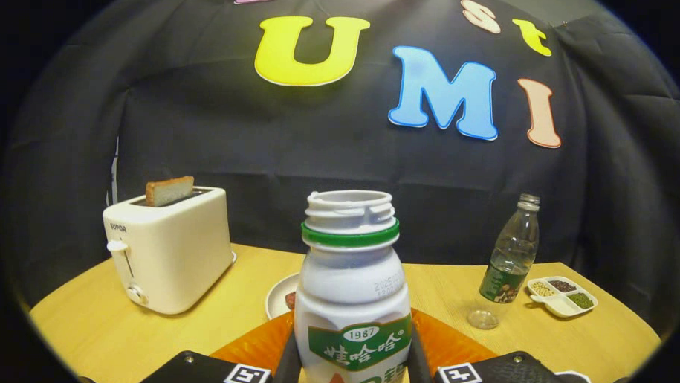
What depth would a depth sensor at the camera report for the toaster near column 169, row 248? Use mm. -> 242mm.
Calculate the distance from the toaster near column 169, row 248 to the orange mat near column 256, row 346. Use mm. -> 233mm.
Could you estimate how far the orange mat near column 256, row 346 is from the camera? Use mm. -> 86mm.
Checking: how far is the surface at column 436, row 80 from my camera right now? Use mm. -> 574mm.
